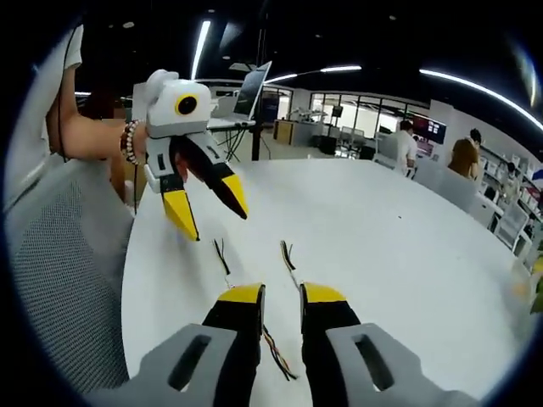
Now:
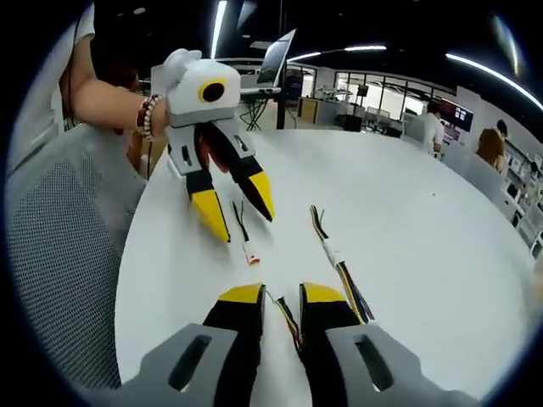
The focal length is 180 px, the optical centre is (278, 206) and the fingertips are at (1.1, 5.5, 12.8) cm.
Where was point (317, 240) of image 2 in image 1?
[286, 270]
